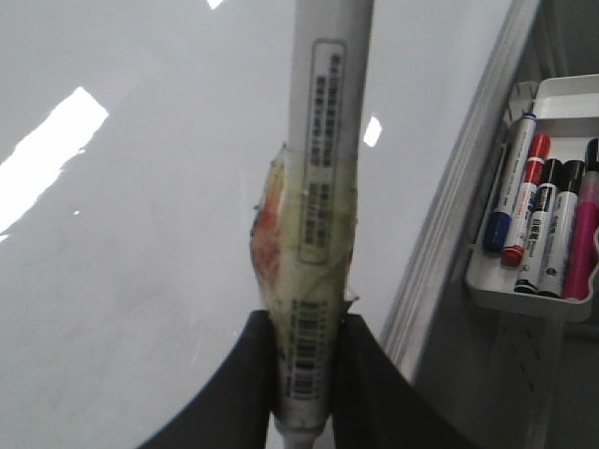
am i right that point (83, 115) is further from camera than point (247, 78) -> No.
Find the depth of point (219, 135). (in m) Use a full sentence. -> The camera is separated from point (219, 135) by 0.214 m.
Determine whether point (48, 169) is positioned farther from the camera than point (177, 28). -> No.
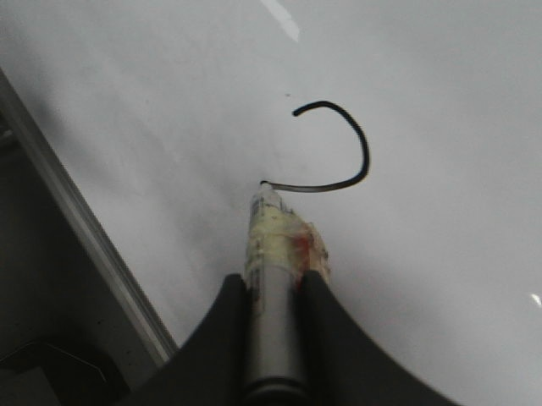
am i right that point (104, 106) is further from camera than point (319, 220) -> Yes.
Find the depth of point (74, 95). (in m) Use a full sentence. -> The camera is separated from point (74, 95) by 0.252 m.
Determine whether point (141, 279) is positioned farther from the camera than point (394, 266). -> Yes.
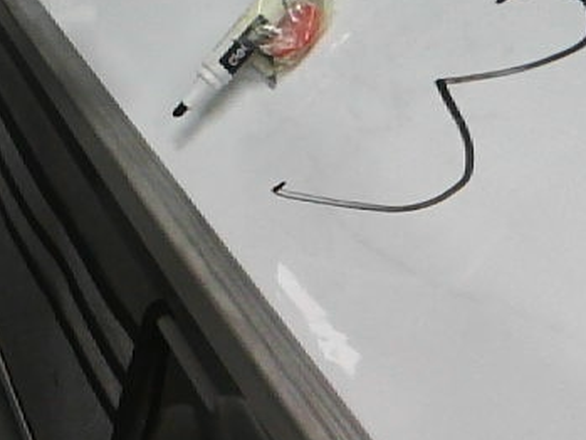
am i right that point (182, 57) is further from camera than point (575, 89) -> Yes.
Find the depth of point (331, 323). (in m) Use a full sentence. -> The camera is separated from point (331, 323) by 0.305 m.
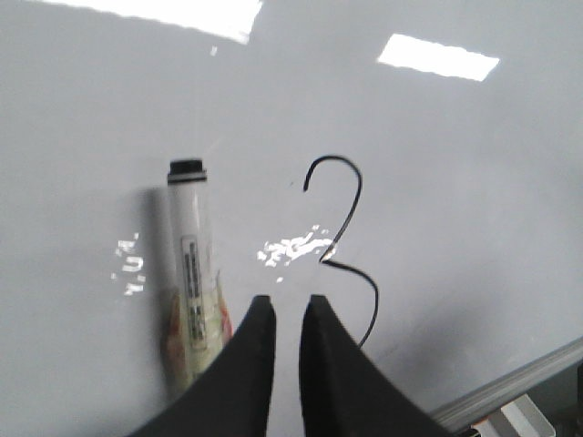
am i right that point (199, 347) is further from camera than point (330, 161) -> No.
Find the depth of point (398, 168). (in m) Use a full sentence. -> The camera is separated from point (398, 168) by 0.265 m.
